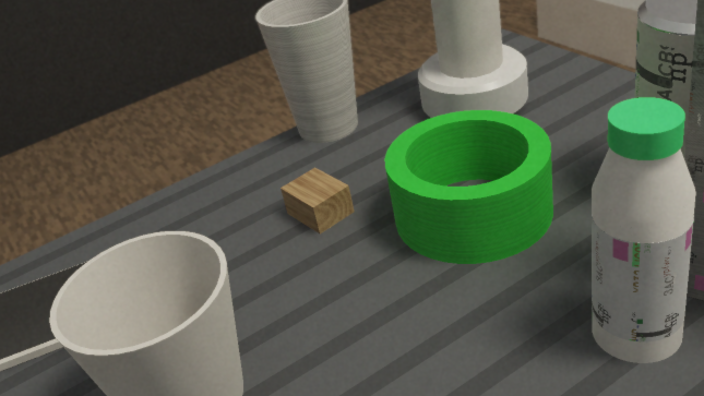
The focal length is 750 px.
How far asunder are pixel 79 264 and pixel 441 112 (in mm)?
287

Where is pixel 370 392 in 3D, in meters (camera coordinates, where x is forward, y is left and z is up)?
(0.386, -0.009, -0.099)

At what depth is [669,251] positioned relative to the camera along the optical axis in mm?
330

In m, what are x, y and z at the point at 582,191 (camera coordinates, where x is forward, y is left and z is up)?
(0.489, -0.150, 0.004)

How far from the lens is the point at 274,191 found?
0.555 metres

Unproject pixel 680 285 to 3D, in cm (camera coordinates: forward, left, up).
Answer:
(34.6, -15.1, -4.0)

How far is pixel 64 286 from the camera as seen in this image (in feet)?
1.213

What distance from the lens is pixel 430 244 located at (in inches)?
17.90

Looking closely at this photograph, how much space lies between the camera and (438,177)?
20.28 inches

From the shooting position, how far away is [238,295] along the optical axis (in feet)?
1.530

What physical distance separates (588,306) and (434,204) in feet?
0.328

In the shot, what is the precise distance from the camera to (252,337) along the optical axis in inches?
17.06

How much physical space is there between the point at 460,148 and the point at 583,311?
0.487ft

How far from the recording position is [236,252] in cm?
50.2

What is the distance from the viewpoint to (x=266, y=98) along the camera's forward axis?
2.673m
